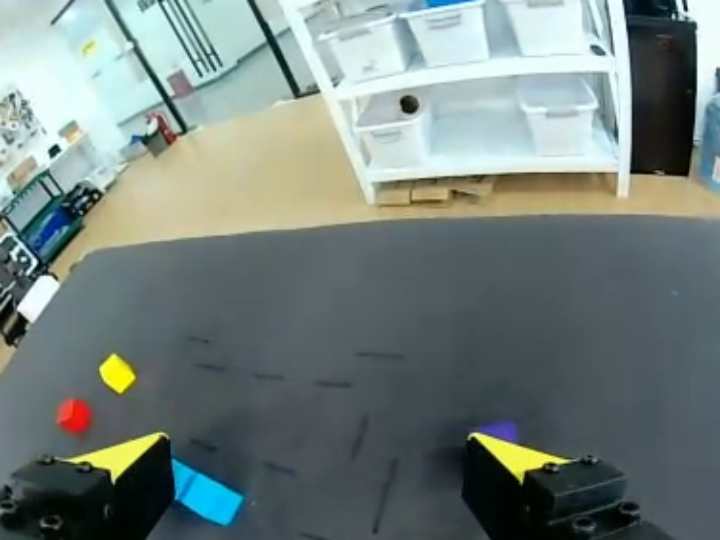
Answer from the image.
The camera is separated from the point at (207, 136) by 3630 mm.
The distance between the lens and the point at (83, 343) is 524 mm.
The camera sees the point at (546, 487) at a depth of 66 mm.
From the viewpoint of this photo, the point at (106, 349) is 489 mm away.
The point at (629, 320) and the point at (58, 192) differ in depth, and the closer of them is the point at (629, 320).
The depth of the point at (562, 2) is 956 mm.
